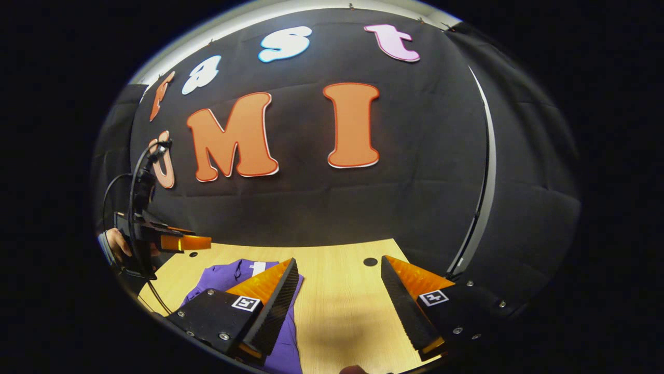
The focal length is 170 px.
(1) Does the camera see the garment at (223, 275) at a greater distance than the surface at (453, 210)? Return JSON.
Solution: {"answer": false}
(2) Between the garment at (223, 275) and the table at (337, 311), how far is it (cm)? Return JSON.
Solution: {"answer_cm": 42.9}
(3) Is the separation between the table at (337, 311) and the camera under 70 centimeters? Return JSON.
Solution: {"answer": true}
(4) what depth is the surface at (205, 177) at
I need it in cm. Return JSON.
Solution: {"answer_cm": 48.9}
